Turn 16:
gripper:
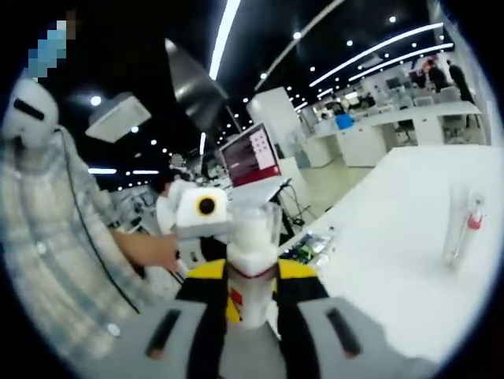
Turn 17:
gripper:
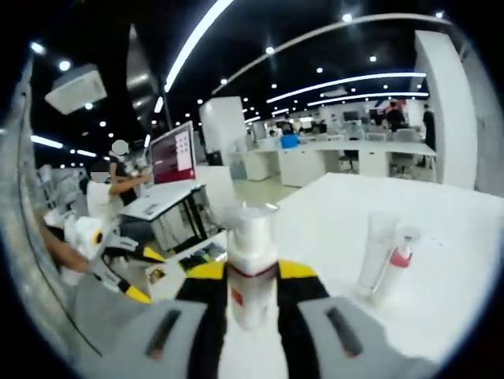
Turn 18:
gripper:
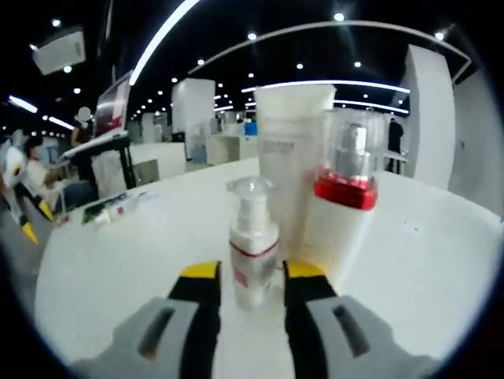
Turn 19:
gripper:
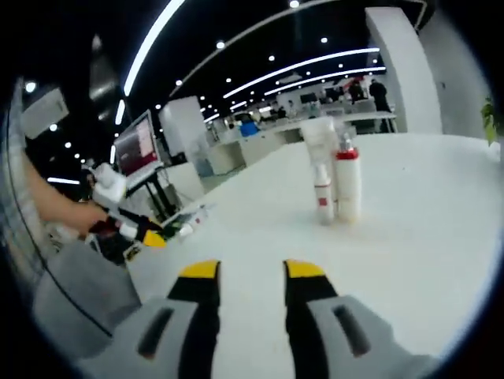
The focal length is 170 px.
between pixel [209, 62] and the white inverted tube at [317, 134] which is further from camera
Pixel [209, 62].
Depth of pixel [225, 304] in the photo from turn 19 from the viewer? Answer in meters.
About 0.19 m.
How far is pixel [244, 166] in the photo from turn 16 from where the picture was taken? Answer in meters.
About 0.75 m.
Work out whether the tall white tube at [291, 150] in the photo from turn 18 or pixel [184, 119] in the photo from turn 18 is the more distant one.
Pixel [184, 119] in the photo from turn 18.
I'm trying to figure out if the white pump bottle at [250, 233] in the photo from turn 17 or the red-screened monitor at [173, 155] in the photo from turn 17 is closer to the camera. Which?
The white pump bottle.
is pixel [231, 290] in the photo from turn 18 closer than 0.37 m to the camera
Yes.
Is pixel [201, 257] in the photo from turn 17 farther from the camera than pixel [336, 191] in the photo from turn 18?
Yes.
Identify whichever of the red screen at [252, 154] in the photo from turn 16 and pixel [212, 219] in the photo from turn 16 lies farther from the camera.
The red screen at [252, 154] in the photo from turn 16.
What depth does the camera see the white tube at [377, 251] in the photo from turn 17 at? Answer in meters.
About 0.19 m.
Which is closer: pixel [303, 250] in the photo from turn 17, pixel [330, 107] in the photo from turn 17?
Pixel [303, 250] in the photo from turn 17.
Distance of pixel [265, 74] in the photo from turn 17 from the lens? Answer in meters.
About 3.63 m.
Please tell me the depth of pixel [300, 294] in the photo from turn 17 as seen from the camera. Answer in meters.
About 0.07 m.
